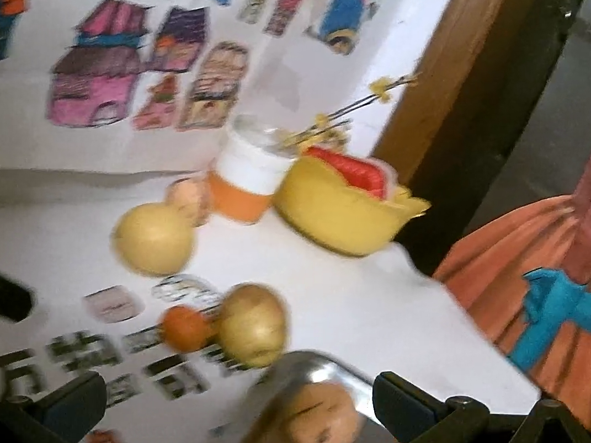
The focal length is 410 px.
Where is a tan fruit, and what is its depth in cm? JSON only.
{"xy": [153, 238], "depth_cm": 29.4}
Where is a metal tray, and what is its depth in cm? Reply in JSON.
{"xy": [254, 439], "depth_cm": 22.9}
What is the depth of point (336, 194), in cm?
44.2
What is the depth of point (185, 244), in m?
0.306
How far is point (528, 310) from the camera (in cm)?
68.1
